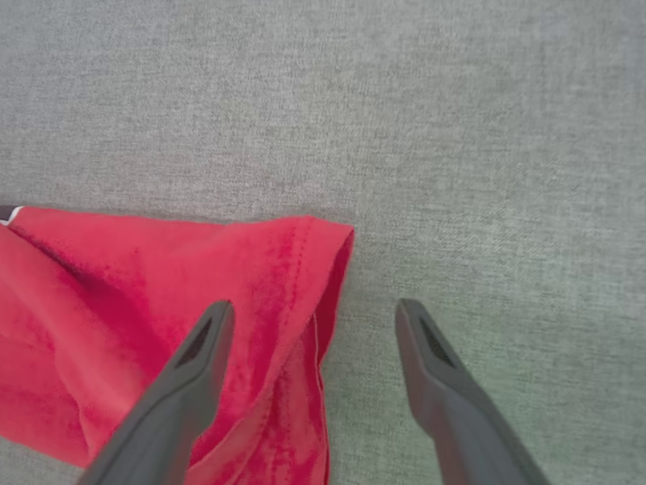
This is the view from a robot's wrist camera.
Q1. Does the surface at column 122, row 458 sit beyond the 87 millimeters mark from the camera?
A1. No.

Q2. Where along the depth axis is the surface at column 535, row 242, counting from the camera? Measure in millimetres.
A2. Roughly 133 millimeters.

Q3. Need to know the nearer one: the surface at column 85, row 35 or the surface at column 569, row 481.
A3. Pretty sure it's the surface at column 569, row 481.

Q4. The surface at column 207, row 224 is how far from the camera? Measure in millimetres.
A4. Approximately 153 millimeters.

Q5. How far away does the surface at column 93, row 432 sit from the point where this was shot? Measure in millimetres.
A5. About 142 millimeters.

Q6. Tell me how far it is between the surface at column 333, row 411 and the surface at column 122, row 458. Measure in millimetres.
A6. Roughly 92 millimeters in a straight line.

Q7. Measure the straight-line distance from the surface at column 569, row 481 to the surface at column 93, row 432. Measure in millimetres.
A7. It's about 164 millimeters.

